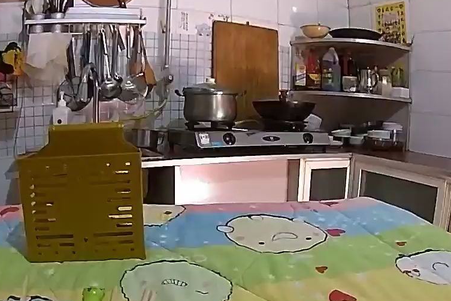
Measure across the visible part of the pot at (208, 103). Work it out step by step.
Real size ≈ 22.9 cm
Edges: (184, 102), (236, 104)
Size in the image = √((236 - 184)² + (104 - 102)²) = 52 px
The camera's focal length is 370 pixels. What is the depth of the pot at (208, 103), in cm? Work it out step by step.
Depth = focal length × real size / size in the image = 370 × 22.9 / 52 = 162.9 cm
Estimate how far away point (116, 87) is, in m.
1.624
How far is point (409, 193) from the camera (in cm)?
146.7
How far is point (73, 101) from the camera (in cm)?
158.6
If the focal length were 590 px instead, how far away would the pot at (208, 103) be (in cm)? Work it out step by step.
Depth = focal length × real size / size in the image = 590 × 22.9 / 52 = 259.8 cm
